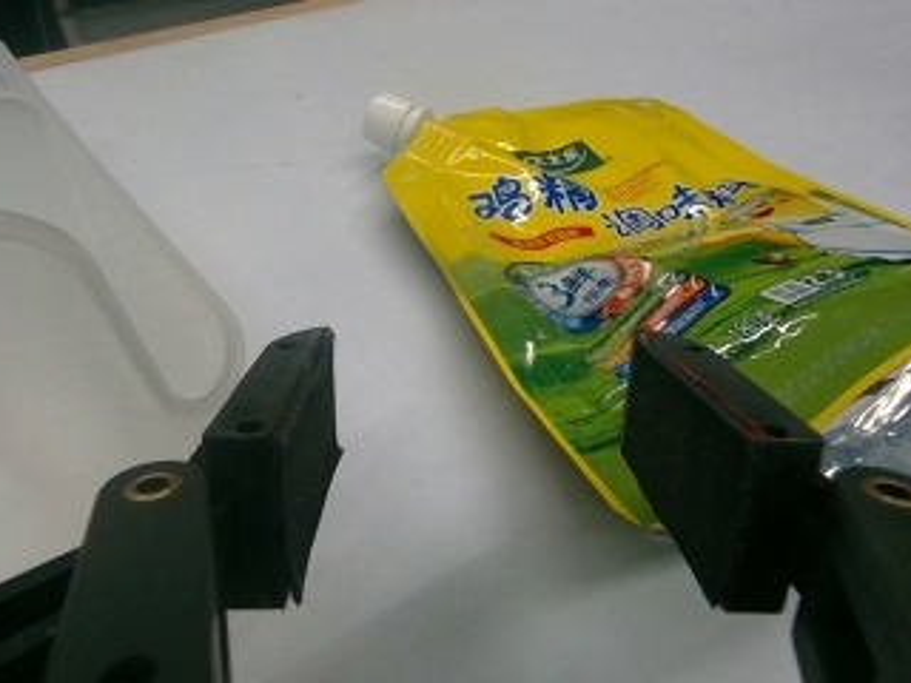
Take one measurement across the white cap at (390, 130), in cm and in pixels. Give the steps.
Actual size ≈ 1.9 cm
Edge pixels: (382, 147), (405, 101)
Apparent size = √((405 − 382)² + (147 − 101)²) = 51 px
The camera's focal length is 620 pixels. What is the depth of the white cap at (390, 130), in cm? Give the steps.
Depth = focal length × actual size / apparent size = 620 × 1.9 / 51 = 23.1 cm
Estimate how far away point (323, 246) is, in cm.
21.2
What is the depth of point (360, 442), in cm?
15.1
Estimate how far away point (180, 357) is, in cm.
17.3
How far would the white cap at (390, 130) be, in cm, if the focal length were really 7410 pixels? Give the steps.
Depth = focal length × actual size / apparent size = 7410 × 1.9 / 51 = 276.1 cm
